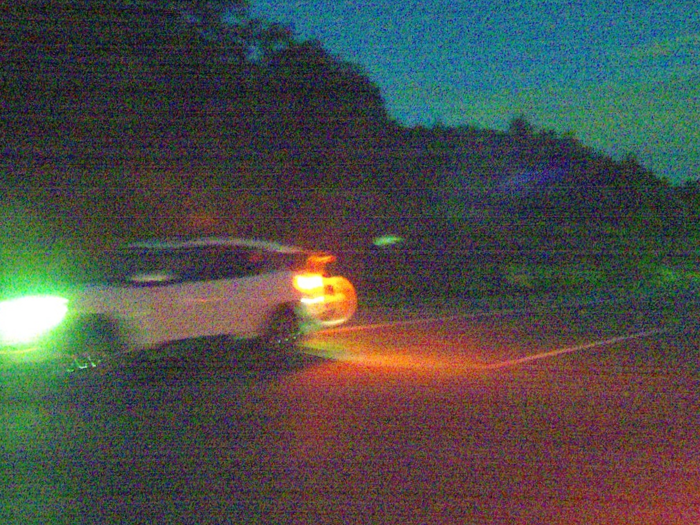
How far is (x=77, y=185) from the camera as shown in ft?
61.0

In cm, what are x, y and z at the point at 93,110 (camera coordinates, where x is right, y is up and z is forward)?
(-1052, 604, 2503)

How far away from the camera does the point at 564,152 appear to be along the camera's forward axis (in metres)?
73.4

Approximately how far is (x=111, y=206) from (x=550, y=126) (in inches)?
2713

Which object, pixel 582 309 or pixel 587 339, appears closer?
pixel 587 339

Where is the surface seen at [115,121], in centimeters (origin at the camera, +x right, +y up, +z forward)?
(-916, 532, 2399)

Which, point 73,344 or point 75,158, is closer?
point 73,344

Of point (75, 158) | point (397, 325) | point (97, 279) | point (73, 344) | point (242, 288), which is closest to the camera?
point (73, 344)

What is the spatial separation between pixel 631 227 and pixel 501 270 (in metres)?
27.5

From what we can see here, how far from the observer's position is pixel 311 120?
218 ft

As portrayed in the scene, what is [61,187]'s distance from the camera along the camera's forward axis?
18402 mm

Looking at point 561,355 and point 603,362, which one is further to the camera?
point 561,355

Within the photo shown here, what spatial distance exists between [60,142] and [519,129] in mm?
52757

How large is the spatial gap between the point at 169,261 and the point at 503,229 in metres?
27.0

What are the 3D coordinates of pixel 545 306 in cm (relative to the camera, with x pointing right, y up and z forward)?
(518, -112, 1839)

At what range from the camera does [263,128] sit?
100ft

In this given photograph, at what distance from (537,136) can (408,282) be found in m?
50.6

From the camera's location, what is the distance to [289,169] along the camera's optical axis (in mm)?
26792

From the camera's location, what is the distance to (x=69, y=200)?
17.3 metres

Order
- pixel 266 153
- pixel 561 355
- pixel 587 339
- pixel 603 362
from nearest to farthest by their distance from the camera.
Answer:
pixel 603 362
pixel 561 355
pixel 587 339
pixel 266 153

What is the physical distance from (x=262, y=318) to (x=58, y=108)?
23.1 meters

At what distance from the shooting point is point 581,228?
43.6 meters

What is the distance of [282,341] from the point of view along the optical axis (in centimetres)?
845
